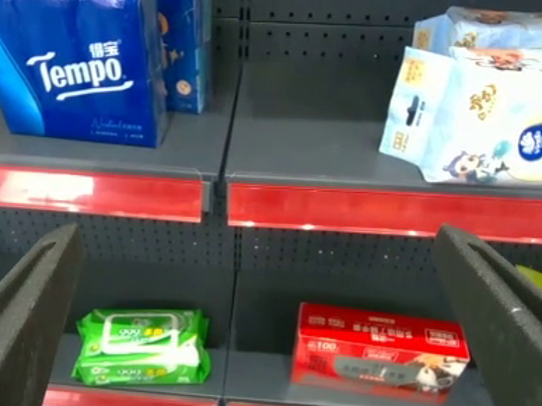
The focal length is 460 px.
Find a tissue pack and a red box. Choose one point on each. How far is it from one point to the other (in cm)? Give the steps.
Tissue pack: at (69, 49), depth ≈ 39.5 cm
Red box: at (387, 354), depth ≈ 63.6 cm
Offset in the image plane ≈ 47.9 cm
Depth offset = 63.6 − 39.5 = 24.1 cm
Straight-line distance = √(offset in the image plane² + depth offset²) = √(47.9² + 24.1²) = 53.6 cm
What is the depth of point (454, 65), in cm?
37.0
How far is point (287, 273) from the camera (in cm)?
85.5
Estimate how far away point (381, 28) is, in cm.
57.8
